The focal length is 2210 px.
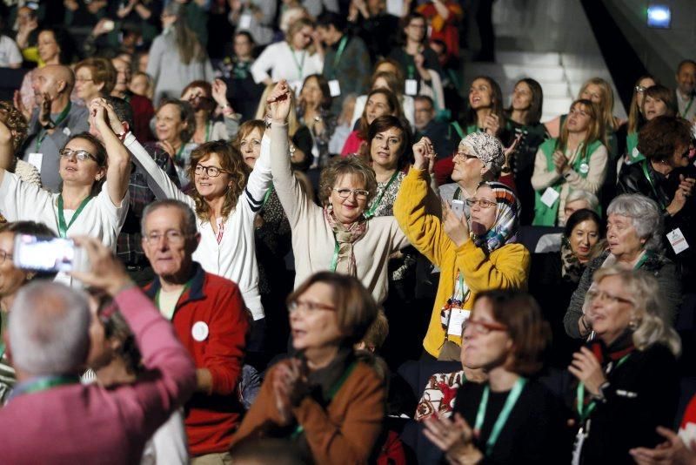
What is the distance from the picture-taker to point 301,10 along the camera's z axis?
21.7 metres

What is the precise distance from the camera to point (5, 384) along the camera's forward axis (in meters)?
7.73

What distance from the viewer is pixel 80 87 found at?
1508cm

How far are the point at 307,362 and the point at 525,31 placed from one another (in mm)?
17736

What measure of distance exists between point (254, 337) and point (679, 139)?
299 cm

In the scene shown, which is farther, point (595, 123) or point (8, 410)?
point (595, 123)

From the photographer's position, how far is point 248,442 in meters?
6.71

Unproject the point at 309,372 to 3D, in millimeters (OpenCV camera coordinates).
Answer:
(-117, 421, 6668)

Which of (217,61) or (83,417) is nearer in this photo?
(83,417)

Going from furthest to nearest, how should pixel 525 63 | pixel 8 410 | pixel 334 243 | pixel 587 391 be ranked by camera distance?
pixel 525 63
pixel 334 243
pixel 587 391
pixel 8 410

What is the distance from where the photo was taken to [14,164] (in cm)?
1136

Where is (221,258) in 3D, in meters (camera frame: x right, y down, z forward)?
(-0.58, 0.12, 10.08)

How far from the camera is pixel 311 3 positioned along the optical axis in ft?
76.9

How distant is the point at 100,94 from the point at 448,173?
8.28 feet

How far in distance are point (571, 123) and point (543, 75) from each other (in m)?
7.42

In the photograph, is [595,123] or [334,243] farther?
[595,123]

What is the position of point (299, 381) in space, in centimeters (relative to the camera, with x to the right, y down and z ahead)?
(-14, 44, 648)

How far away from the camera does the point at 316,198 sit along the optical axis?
1387 centimetres

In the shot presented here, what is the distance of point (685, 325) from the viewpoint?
11.2m

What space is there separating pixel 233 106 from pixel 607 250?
892cm

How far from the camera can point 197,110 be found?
1634cm

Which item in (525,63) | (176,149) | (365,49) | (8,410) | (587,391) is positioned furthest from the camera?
(525,63)

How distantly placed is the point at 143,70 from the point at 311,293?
45.3 ft
